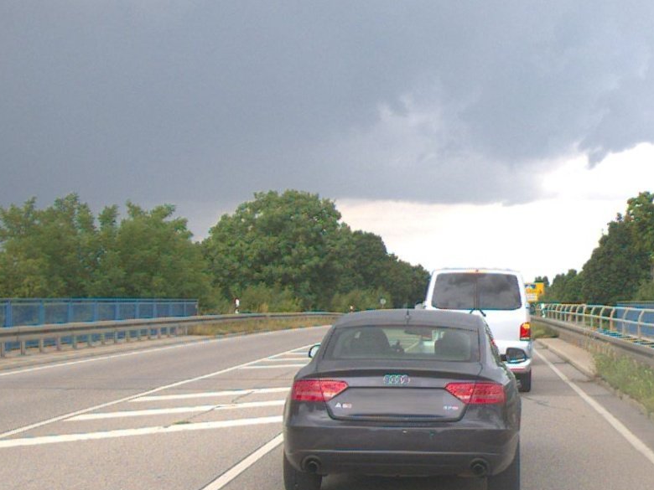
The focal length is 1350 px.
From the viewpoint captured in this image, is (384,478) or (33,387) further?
(33,387)

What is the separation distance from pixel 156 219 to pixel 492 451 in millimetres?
47015

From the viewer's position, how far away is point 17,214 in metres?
51.1

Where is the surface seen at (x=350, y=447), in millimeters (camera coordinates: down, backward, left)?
(1359, -9558, -162)

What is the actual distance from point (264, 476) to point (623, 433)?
524cm

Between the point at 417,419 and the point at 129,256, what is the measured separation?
44782mm

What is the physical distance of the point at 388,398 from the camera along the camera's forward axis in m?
9.64

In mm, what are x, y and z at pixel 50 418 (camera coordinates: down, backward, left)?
(2051, -17297, 3379)

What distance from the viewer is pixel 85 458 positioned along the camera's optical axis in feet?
42.6

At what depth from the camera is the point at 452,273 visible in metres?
21.7

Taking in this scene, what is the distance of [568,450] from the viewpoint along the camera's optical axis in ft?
44.3

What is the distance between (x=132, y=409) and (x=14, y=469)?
640 centimetres

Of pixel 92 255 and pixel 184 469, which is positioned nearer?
pixel 184 469

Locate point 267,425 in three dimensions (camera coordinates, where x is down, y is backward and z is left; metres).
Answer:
(2.04, -16.22, 0.70)

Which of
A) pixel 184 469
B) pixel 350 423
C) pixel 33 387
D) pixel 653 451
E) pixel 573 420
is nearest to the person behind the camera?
pixel 350 423

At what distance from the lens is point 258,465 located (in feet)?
40.8

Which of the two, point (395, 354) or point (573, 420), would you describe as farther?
point (573, 420)

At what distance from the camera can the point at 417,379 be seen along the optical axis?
9586 millimetres

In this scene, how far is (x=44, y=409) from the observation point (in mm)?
18608

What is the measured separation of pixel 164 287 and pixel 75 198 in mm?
5333

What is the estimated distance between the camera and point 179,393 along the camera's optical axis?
21.5 m

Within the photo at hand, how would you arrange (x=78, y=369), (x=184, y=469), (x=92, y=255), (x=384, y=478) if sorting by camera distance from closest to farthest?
(x=384, y=478)
(x=184, y=469)
(x=78, y=369)
(x=92, y=255)

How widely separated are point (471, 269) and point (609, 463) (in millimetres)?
9565
